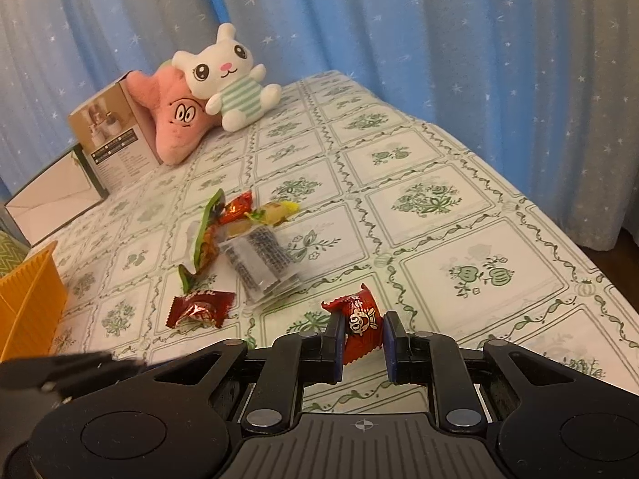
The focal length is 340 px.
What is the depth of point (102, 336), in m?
0.246
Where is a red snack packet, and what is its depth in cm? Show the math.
Position in the image: (358, 308)
Edges: (344, 296), (367, 353)
Apparent span = √((367 − 344)² + (353 − 296)²) = 61 px
Real span ≈ 2.6 cm
Depth = focal length × real span ÷ apparent span = 340 × 2.6 ÷ 61 = 14.5 cm
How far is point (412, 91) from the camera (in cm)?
77.9
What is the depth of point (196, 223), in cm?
32.6
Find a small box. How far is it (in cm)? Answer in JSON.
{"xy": [115, 131], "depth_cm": 47.1}
